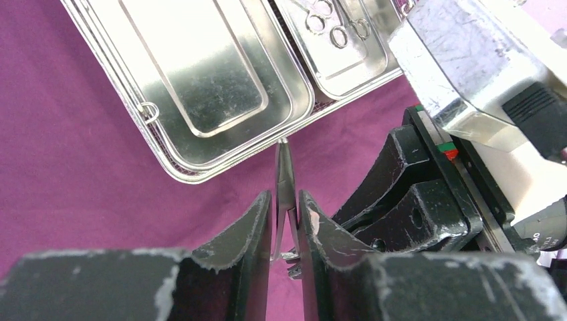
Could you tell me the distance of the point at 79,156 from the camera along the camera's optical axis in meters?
0.270

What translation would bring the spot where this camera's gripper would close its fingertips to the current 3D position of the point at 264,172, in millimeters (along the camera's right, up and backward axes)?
(-25, 5, -184)

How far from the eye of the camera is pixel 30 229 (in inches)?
9.93

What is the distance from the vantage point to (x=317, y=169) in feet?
1.176

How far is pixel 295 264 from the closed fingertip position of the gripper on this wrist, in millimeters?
62

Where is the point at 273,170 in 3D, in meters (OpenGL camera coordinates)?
(-0.017, -0.011, -0.338)

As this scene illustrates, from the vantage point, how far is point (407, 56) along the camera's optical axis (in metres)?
0.085

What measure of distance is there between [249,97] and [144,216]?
165 mm

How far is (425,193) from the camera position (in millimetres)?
109

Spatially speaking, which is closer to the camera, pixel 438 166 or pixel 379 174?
pixel 438 166

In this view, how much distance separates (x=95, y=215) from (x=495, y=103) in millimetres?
314

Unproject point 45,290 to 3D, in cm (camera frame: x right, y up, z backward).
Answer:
(-2.6, -1.4, -3.1)

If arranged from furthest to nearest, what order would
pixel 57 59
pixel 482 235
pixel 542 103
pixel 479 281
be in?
1. pixel 57 59
2. pixel 482 235
3. pixel 542 103
4. pixel 479 281

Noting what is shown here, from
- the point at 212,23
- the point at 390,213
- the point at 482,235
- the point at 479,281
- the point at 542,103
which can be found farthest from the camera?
the point at 212,23

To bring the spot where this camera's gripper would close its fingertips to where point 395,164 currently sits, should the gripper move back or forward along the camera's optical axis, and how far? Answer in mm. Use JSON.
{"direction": "back", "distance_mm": 23}

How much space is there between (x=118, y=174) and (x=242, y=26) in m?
0.208

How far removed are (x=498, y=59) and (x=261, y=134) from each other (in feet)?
0.905

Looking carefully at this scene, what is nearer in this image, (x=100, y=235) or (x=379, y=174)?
(x=379, y=174)

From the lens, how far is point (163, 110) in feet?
0.962

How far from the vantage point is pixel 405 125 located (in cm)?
12.8

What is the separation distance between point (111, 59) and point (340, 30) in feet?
0.903

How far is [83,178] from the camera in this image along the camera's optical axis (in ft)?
0.883

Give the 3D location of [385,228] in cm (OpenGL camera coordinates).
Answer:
(4.5, -3.1, -13.4)

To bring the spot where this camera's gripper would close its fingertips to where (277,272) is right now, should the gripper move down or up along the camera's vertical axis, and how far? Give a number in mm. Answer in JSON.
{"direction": "down", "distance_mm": 108}

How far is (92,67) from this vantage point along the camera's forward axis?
0.279 meters

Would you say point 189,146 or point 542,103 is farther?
point 189,146
